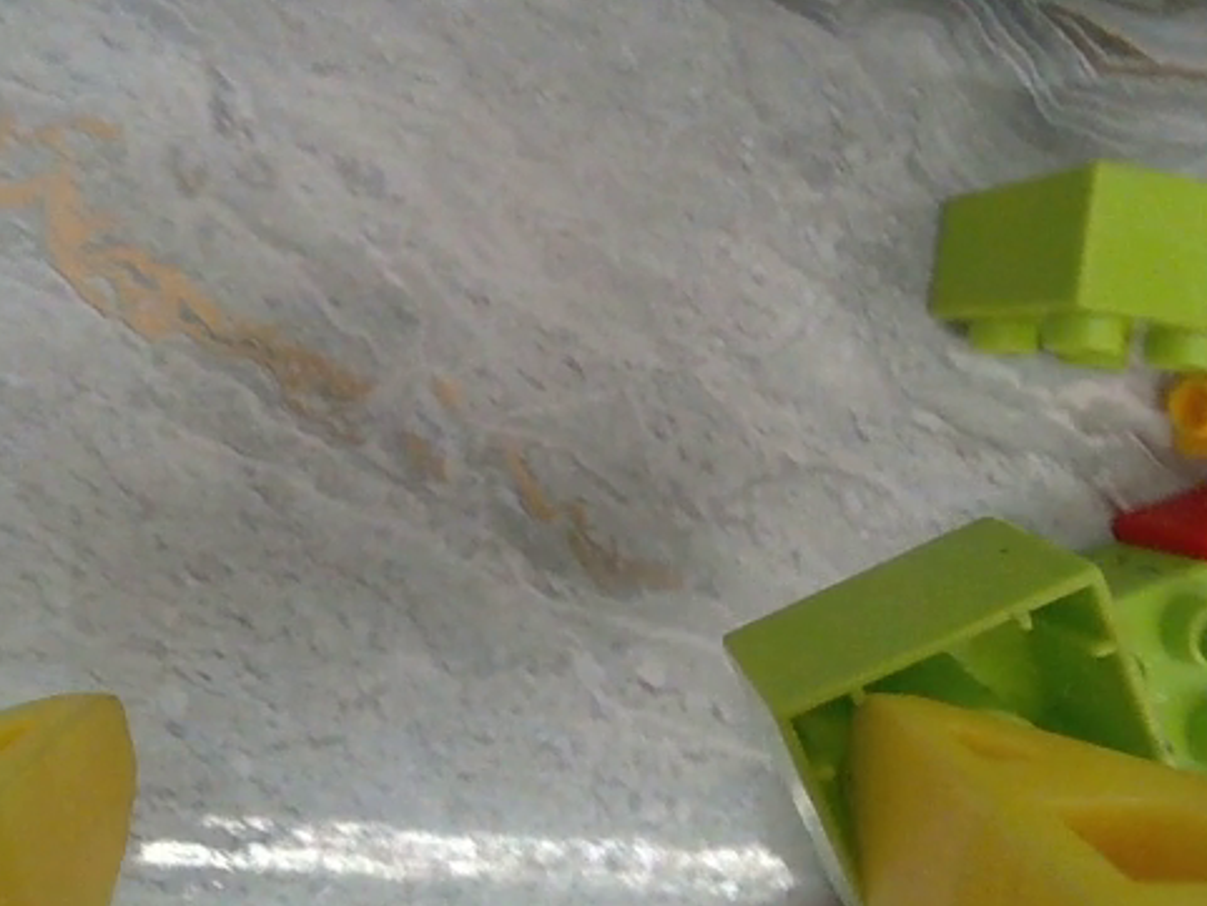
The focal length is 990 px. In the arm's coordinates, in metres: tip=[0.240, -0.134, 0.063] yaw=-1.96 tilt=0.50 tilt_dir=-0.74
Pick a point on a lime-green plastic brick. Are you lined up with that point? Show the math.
Lime-green plastic brick: pixel (1090, 254)
Where the gripper would land: (423, 630)
Offset right in the image ≈ 0.081 m
Offset up in the image ≈ 0.052 m
Image right, in the arm's axes = (cos(yaw), sin(yaw)) = (cos(-1.96), sin(-1.96)) = (-0.379, -0.925)
Image up, in the arm's axes = (-sin(yaw), cos(yaw)) = (0.925, -0.379)
Move = offset right × image right + offset up × image up = 0.081 × (-0.379, -0.925) + 0.052 × (0.925, -0.379) = (0.017, -0.095) m
New position = tip + move = (0.240, -0.134) + (0.017, -0.095) = (0.257, -0.229) m
Length of the move = √(0.017² + (-0.095)²) = 0.097 m
Lined up (within 0.02 m)? 0.097 ≥ 0.02, so no
